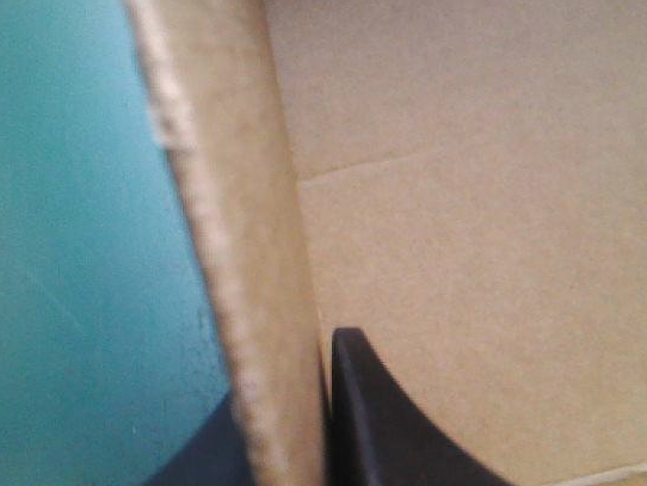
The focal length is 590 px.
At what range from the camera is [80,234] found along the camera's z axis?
339 millimetres

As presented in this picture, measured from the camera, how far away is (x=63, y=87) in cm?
36.8

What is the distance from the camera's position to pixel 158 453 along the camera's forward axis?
0.306 m

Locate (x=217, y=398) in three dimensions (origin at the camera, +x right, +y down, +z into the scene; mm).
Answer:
(-56, 82, 316)

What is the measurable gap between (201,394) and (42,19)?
0.876ft

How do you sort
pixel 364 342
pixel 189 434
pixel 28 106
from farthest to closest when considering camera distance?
pixel 28 106 → pixel 189 434 → pixel 364 342

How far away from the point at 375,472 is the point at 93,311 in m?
0.288

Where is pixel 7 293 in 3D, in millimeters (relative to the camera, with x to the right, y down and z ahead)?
(-175, 28, 327)

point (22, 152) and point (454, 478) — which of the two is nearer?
point (454, 478)

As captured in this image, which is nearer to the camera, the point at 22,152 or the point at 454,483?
the point at 454,483

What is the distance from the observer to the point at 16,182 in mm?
347

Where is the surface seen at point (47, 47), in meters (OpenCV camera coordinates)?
(-0.179, -0.127, 0.377)

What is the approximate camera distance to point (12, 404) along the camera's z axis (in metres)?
0.310

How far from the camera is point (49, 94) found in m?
0.366

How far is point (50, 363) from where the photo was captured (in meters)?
0.317

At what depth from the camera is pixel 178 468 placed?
0.238 ft

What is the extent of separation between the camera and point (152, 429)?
0.310m

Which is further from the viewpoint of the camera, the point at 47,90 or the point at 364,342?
the point at 47,90

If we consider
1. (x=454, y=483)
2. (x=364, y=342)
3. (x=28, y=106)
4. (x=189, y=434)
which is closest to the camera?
(x=454, y=483)

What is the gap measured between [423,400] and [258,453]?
10.9 centimetres

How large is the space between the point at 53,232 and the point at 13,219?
0.082ft

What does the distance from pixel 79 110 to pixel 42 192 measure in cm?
5.8

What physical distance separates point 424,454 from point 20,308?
30.7 cm
